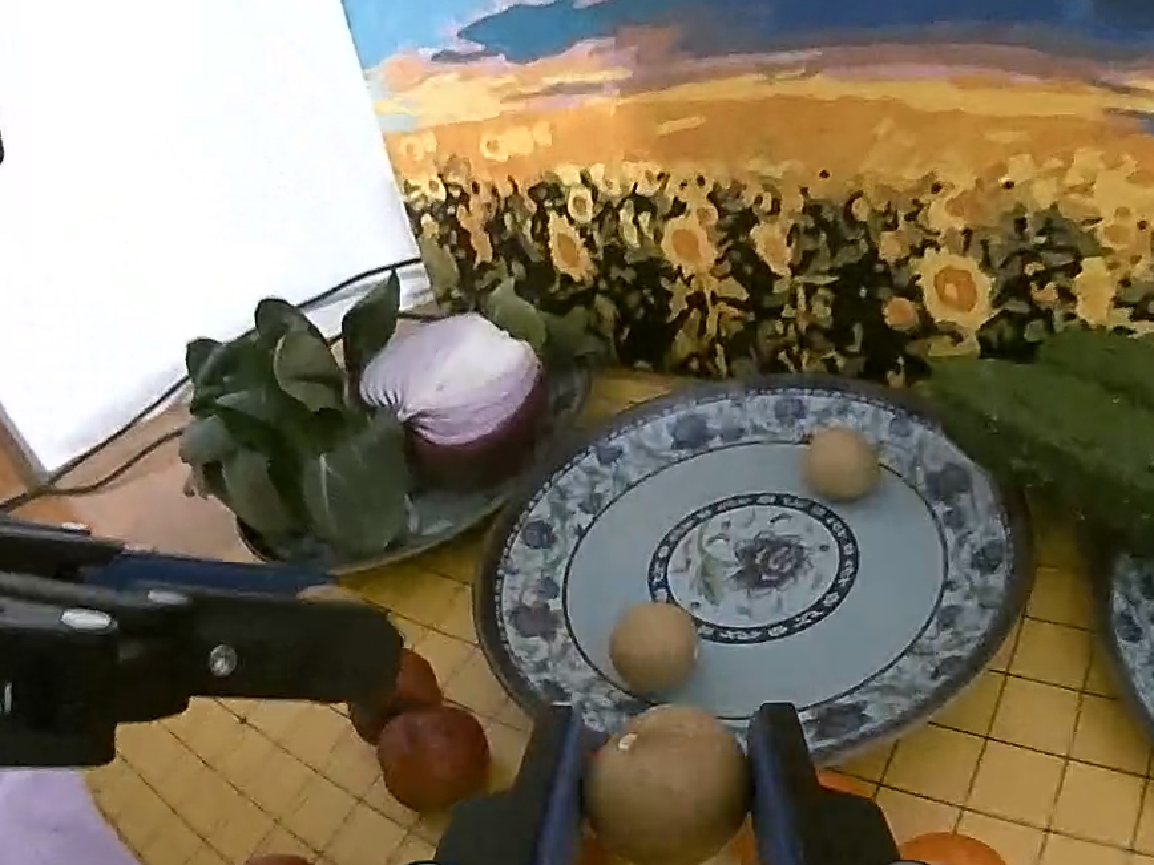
If the arm adds an item to the left end of the row formed by the tan round fruit at [666, 792] and the small brown fruit at [430, 751], which one does it go next to, the small brown fruit at [430, 751] or the tan round fruit at [666, 792]?
the small brown fruit
If a zoomed-in crop is centered on the small brown fruit at [430, 751] and I want it on the tan round fruit at [666, 792] instead, which way do I slide the crop, left or right?
right
To push the big patterned plate at [858, 613] off the nearer of the photo's left and right edges, which side of it do I poke, left or right?
left
